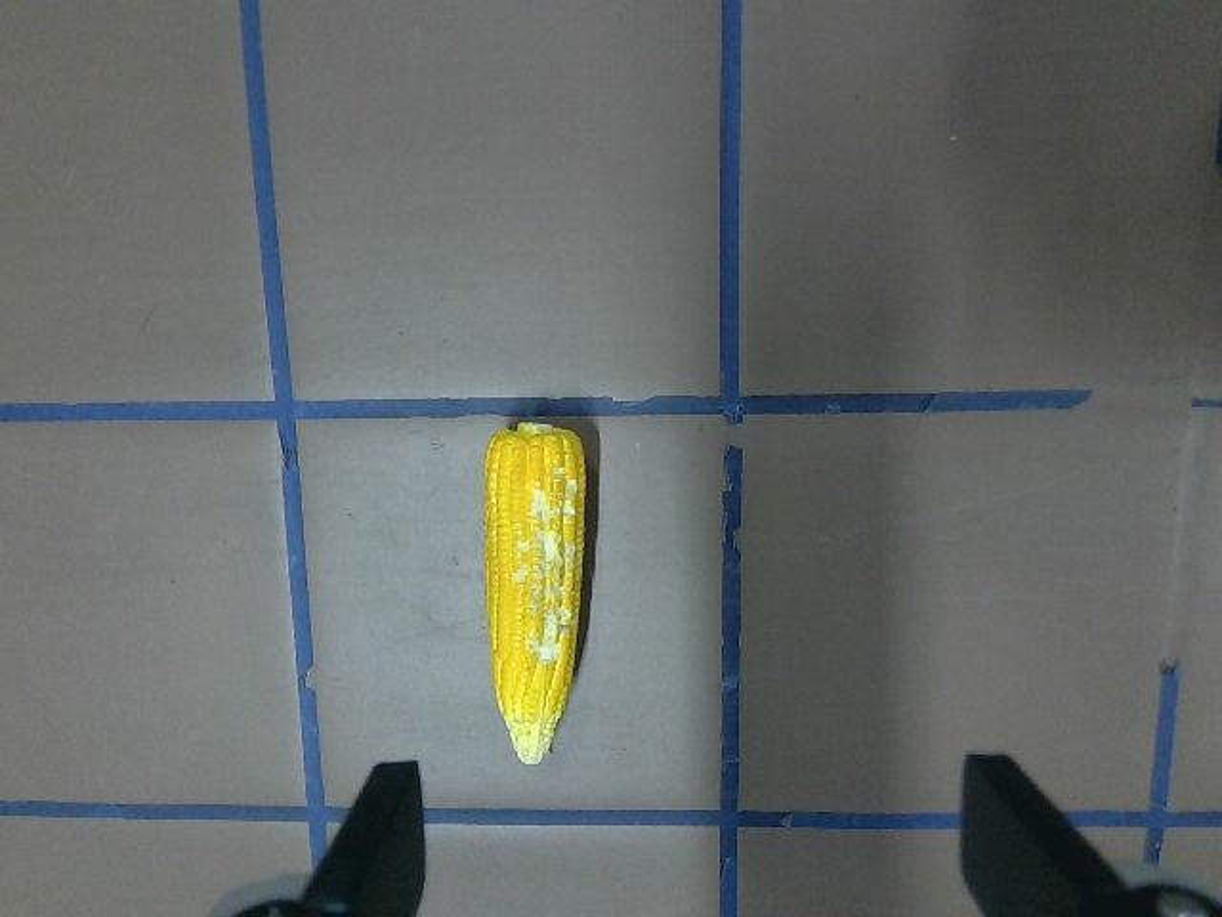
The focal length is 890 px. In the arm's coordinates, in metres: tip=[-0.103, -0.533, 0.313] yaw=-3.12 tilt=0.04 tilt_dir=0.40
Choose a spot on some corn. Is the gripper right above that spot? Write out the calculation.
Corn: at (537, 463)
Spot straight below the gripper: (664, 493)
Offset right in the picture ≈ -0.062 m
Offset up in the picture ≈ 0.023 m
Picture right, in the arm's axes = (cos(yaw), sin(yaw)) = (cos(-3.12), sin(-3.12)) = (-1.000, -0.022)
Picture up, in the arm's axes = (-sin(yaw), cos(yaw)) = (0.022, -1.000)
Move = offset right * picture right + offset up * picture up = -0.062 * (-1.000, -0.022) + 0.023 * (0.022, -1.000) = (0.063, -0.022) m
Goal = tip + move = (-0.103, -0.533) + (0.063, -0.022) = (-0.040, -0.555) m
Distance to move = sqrt(0.063^2 + (-0.022)^2) = 0.067 m
Lined up (within 0.02 m)? 0.067 >= 0.02, so no
